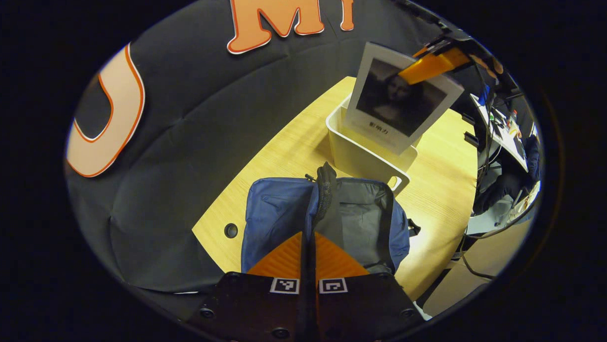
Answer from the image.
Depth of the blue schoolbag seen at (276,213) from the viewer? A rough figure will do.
About 35 cm.

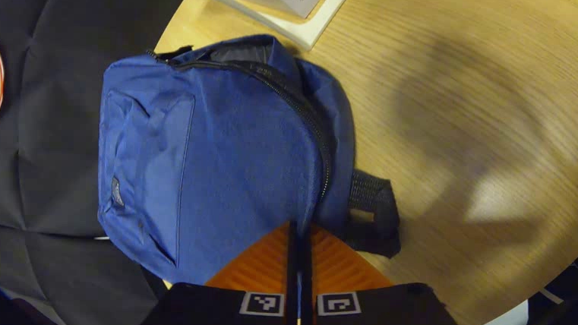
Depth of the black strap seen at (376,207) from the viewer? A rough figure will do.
About 17 cm.

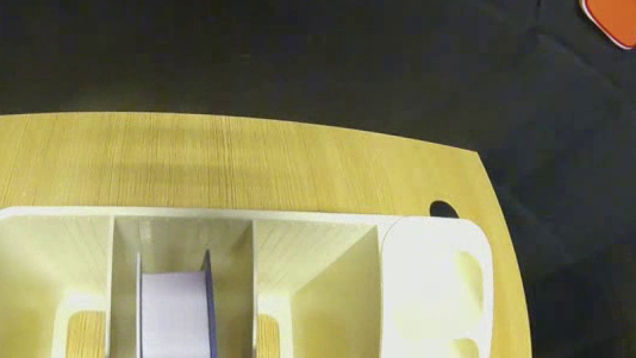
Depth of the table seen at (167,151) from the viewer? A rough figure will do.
About 42 cm.

